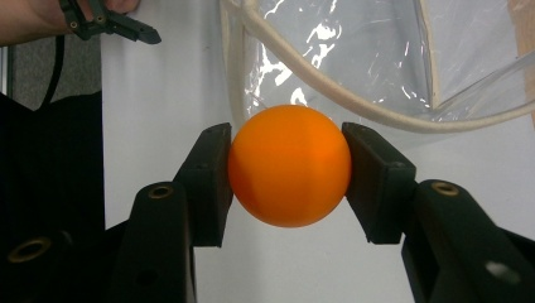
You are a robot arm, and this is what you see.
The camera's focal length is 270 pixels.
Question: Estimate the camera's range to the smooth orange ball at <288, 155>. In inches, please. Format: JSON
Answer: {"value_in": 3.5}

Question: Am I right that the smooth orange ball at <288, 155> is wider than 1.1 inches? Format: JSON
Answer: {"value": true}

